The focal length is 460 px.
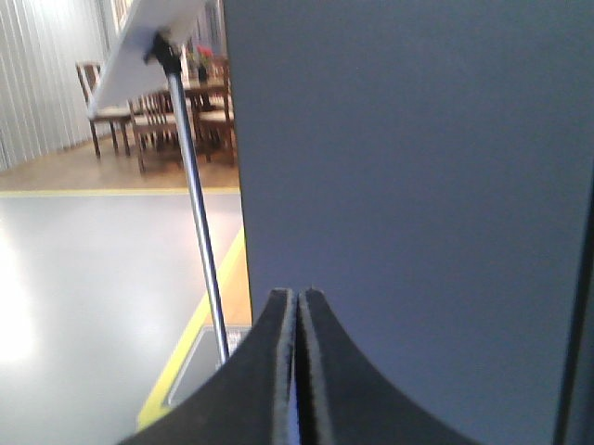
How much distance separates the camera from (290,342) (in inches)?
3.61

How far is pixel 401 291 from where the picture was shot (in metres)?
0.558

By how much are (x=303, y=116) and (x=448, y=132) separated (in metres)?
0.157

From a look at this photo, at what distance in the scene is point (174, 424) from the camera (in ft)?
0.202

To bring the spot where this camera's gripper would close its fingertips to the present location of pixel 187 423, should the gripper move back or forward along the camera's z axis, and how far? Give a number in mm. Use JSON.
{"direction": "back", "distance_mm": 59}

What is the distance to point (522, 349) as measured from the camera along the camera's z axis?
57.4 cm

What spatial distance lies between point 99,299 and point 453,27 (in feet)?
7.220

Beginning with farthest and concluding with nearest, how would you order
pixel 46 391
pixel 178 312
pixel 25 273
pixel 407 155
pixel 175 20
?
pixel 25 273, pixel 178 312, pixel 46 391, pixel 175 20, pixel 407 155

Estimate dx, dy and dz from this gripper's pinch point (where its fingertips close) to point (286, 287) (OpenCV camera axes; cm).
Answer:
(-1.3, 6.8, 44.1)

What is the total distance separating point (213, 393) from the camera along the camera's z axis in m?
0.070

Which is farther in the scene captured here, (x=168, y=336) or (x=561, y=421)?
(x=168, y=336)

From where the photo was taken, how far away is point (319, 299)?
107mm

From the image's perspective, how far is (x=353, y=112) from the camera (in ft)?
1.594

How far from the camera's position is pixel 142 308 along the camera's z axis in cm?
213.5

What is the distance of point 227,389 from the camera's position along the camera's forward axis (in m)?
0.072

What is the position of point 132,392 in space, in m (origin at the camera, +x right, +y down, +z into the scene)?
(-0.569, 0.638, 1.593)

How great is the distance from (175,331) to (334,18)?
5.616 feet

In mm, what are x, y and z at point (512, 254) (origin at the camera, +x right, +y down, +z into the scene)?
(247, 53, 530)

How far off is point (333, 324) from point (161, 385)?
5.581 ft

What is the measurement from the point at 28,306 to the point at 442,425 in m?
2.593

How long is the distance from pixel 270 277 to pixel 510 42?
0.360m

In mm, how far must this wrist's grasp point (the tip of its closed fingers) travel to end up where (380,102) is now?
397

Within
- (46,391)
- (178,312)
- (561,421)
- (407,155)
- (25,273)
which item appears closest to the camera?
(407,155)

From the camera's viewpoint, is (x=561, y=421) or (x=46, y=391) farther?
(x=46, y=391)

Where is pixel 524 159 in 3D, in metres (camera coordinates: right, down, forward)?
(0.248, -0.053, 0.503)

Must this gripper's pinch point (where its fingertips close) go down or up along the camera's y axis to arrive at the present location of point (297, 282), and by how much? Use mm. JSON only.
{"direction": "down", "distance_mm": 61}

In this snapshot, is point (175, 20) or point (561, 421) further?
point (175, 20)
